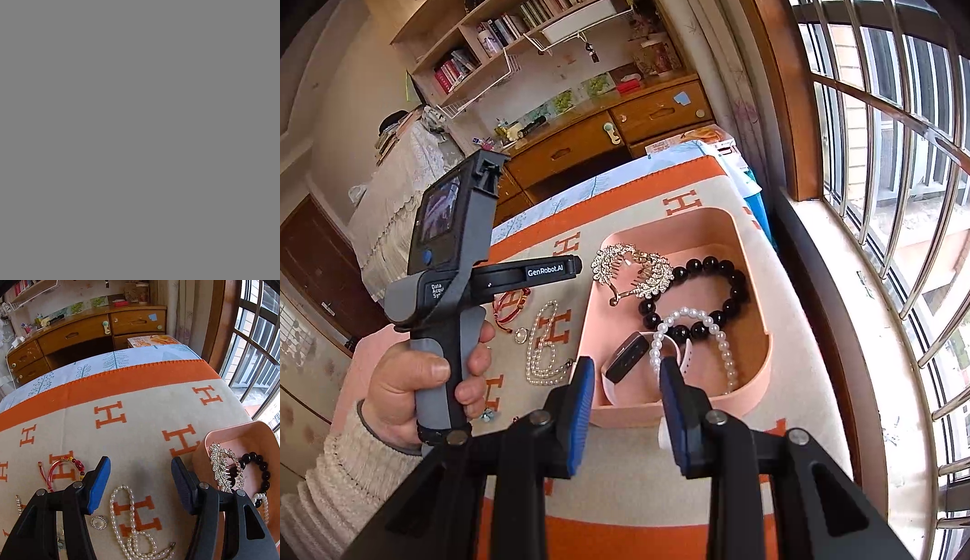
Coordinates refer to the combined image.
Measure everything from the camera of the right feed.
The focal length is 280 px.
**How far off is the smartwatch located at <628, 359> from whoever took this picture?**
20.6 cm or so.

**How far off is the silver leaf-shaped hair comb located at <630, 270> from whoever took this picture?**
26.6 cm or so.

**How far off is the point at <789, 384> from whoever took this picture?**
15.7 cm or so.

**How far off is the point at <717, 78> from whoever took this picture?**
71.2 cm or so.

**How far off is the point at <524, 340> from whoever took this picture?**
30.2 cm or so.

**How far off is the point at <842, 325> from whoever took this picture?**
51.2 cm or so.

